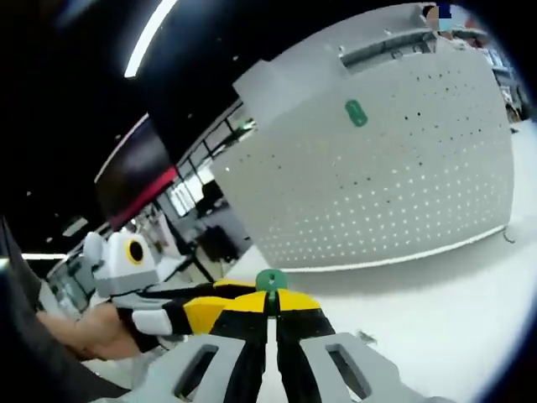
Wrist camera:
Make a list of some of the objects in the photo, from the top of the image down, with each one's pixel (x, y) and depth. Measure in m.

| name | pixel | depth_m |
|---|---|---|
| green oval object | [353, 108] | 0.227 |
| black television screen | [140, 167] | 0.603 |
| black office chair | [212, 193] | 2.938 |
| black office chair | [215, 242] | 2.647 |
| green oval object | [271, 280] | 0.128 |
| small gray object | [365, 337] | 0.209 |

